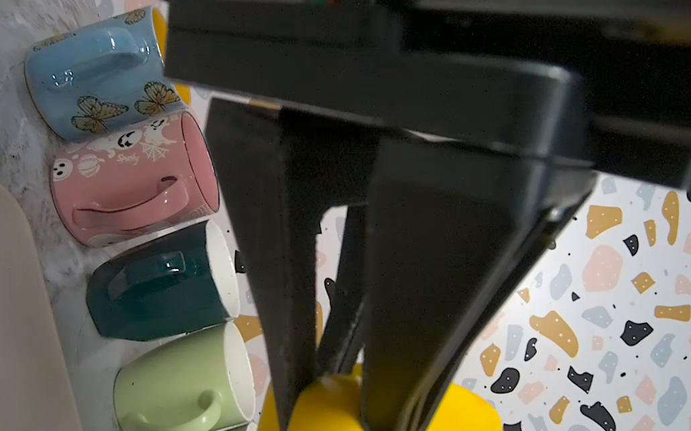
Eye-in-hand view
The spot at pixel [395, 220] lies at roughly 2.7 inches from the camera.
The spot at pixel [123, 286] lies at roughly 13.0 inches from the camera.
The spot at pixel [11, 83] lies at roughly 13.3 inches from the camera.
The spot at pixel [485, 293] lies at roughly 2.7 inches from the camera.
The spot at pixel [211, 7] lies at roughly 3.1 inches from the camera.
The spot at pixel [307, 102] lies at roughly 2.8 inches from the camera.
